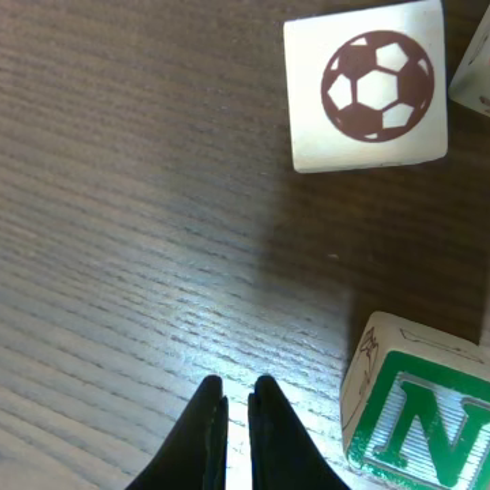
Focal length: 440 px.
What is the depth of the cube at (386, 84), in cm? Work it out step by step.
Actual size ≈ 2.9 cm
Edges: (289, 92), (443, 80)
Size in the image = sqrt((443 - 289)^2 + (92 - 80)^2) = 154 px
Depth = focal length * actual size / size in the image = 440 * 2.9 / 154 = 8.3 cm
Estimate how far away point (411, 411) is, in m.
0.093
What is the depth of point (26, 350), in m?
0.144
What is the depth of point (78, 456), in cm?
14.6
